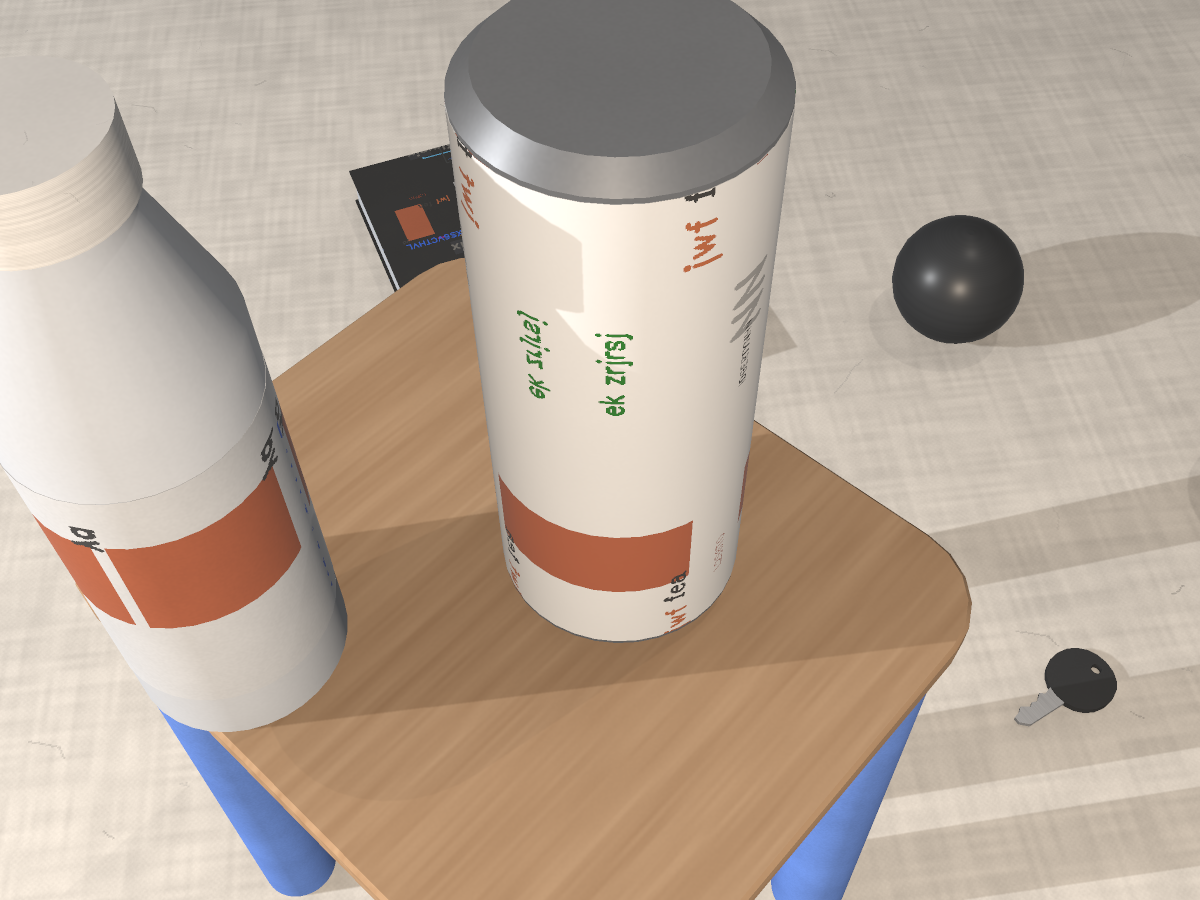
**Question:** Are the camera and the can at <620, 291> more than 90 mm apart? Write 1 for yes and 0 for no.
**Answer:** 1

**Question:** Looking at this photo, what's the depth of the key at <1072, 686>? Answer in millimetres. Tell me briefly.
**Answer:** About 495 mm from the camera.

**Question:** Find the depth of the ball at <958, 279>. Answer in millimetres. Tell me briefly.
**Answer:** 562 mm or so.

**Question:** Is the bottle at <150, 421> at less than 400 mm from the camera? Write 1 for yes and 0 for no.
**Answer:** 1

